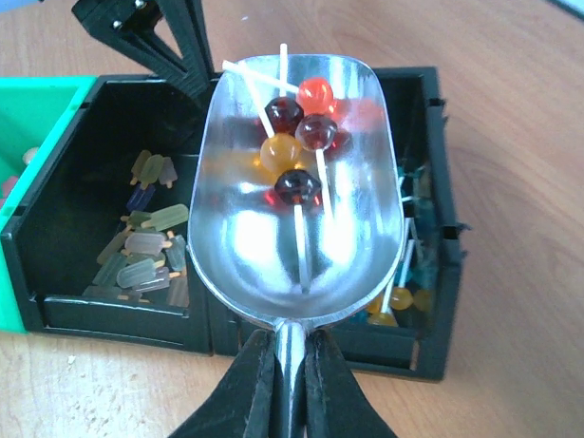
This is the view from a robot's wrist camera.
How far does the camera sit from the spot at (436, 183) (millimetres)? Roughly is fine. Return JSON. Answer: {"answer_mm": 188}
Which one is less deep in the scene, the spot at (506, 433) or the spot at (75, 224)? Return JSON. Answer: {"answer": "spot at (506, 433)"}
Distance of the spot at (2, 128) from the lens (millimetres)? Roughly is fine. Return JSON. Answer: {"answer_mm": 307}
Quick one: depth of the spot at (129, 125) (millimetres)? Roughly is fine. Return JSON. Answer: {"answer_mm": 290}
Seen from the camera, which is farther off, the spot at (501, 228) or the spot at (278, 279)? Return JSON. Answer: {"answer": "spot at (501, 228)"}
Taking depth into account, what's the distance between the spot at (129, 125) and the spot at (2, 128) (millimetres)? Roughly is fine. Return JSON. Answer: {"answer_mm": 117}
